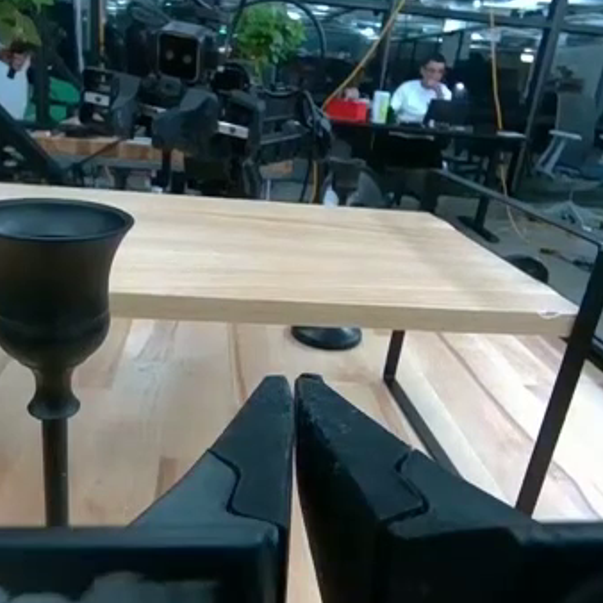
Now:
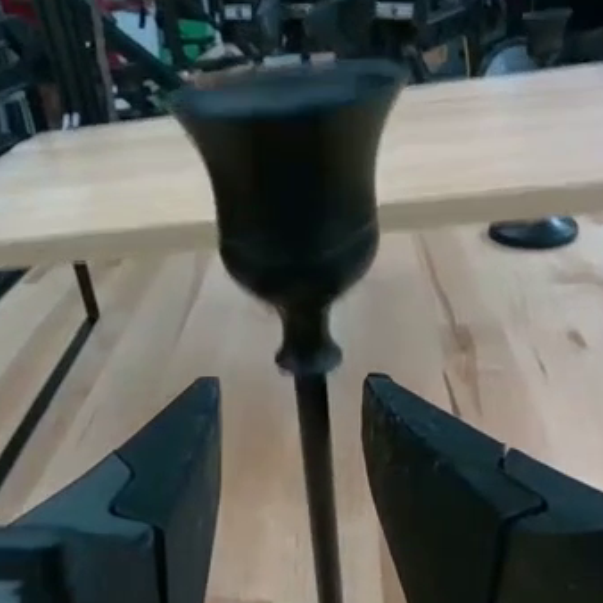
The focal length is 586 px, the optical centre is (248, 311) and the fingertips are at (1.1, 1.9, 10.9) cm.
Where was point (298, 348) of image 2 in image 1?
[47, 399]
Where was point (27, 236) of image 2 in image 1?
out of view
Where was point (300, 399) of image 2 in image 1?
[44, 440]
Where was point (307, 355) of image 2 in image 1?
[54, 405]
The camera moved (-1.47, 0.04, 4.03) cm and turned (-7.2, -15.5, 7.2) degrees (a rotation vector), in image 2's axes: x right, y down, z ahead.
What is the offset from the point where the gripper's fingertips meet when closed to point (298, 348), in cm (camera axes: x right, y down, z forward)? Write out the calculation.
Match in image 1: (47, 399)
Lens distortion: small
Corrected for the turn = (47, 399) rotated by (7.2, 15.5, -7.2) degrees = (221, 335)
Parallax in x = 221 - 298 = -77 px
Pixels from centre = 221 - 248 = -27 px
Depth = (focal length × move right - pixels from centre × move ahead) / parallax = (586 × (-1.47) - (-27) × 4.03) / (-77) = (-861.42 - (-108.81)) / (-77) = -752.61 / (-77) = 9.8 cm
Right of the camera = (x - centre x) × depth / focal length = (298 - 248) × 9.8 / 586 = 0.8 cm
Down from the camera = (y - centre y) × depth / focal length = (348 - 311) × 9.8 / 586 = 0.6 cm
From the fingertips = (right, down, depth) - fingertips = (0.8, 0.6, 9.8) - (1.1, 1.9, 10.9) = (-0.3, -1.3, -1.1) cm
Would closing now pinch that exact spot? maybe
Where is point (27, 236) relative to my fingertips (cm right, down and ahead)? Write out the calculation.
Match in image 1: out of view, so can't triangulate
Depth by eye ≈ 21.6 cm
Right of the camera = (x - centre x) × depth / focal length = (27 - 248) × 21.6 / 586 = -8.1 cm
Down from the camera = (y - centre y) × depth / focal length = (236 - 311) × 21.6 / 586 = -2.8 cm
From the fingertips = (right, down, depth) - fingertips = (-8.1, -2.8, 21.6) - (1.1, 1.9, 10.9) = (-9.2, -4.7, 10.7) cm
Would closing now pinch that exact spot? no
